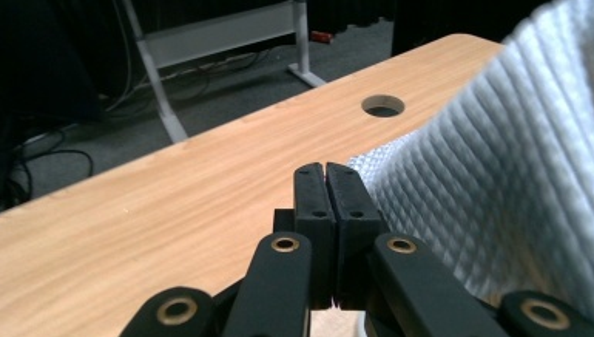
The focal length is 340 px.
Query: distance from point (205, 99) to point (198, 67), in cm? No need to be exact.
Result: 31
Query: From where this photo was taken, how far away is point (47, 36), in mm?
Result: 1121
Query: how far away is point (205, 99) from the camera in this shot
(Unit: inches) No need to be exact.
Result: 66
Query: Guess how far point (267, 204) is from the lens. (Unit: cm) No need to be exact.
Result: 29
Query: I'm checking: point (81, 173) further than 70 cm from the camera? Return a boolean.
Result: True
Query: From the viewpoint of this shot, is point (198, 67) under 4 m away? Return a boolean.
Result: True
